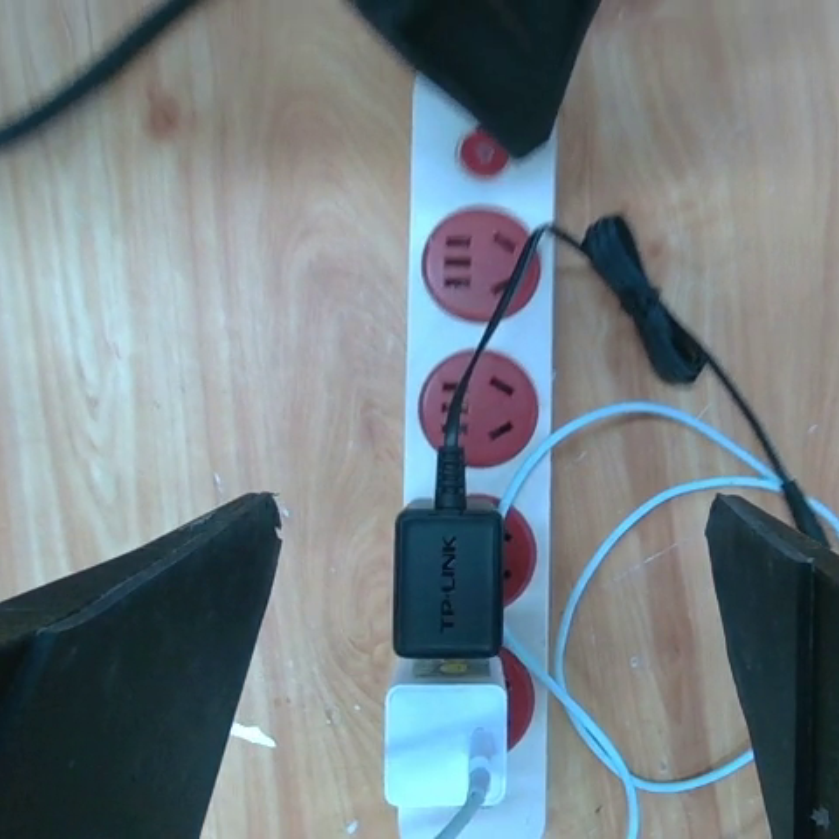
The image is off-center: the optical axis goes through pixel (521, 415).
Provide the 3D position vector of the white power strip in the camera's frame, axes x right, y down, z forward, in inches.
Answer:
(-0.1, -2.8, 9.3)
